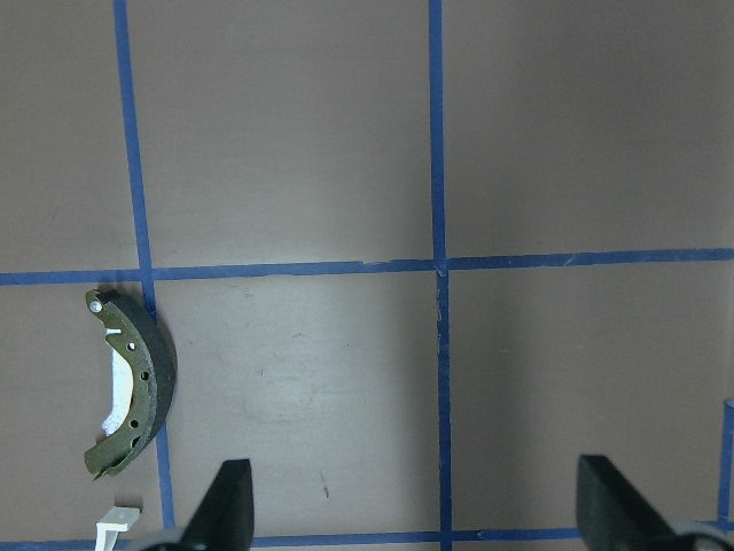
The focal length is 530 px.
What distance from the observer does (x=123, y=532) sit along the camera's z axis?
0.466 meters

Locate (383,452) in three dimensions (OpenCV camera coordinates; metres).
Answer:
(0.012, 0.150, 0.455)

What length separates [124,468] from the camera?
0.459m

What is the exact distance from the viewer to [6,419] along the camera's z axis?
454mm

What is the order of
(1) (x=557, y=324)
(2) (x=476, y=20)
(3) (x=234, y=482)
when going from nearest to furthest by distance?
(3) (x=234, y=482), (2) (x=476, y=20), (1) (x=557, y=324)

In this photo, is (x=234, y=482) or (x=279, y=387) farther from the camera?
(x=279, y=387)

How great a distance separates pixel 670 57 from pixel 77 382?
54.4 centimetres

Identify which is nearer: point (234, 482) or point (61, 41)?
point (234, 482)

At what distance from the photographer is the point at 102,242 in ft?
1.417

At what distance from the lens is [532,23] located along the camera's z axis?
1.325ft

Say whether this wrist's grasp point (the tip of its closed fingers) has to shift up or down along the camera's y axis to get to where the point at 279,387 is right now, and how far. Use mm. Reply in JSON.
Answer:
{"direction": "down", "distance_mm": 35}

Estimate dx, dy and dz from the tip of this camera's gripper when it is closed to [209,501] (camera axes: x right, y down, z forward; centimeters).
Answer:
(-4.9, -0.6, -3.9)

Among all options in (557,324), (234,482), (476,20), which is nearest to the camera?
(234,482)

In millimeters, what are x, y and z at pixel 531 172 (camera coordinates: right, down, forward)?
(127, -83, 420)

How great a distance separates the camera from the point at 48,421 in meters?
0.454

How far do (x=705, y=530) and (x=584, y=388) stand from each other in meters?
0.171

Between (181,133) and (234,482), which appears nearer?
(234,482)

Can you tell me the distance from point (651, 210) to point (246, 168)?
0.324 meters

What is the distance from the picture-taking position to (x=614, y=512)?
0.123m

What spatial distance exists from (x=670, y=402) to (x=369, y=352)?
0.256 meters

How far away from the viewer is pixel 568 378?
443 millimetres

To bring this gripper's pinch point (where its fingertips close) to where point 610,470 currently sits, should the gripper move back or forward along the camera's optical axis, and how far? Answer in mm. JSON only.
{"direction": "back", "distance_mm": 27}

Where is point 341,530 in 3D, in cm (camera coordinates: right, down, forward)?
(-2.5, 22.2, 46.5)

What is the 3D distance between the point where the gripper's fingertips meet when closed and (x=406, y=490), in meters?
0.325

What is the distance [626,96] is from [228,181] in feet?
1.042

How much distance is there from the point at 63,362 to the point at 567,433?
0.429m

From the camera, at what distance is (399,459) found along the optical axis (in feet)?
1.494
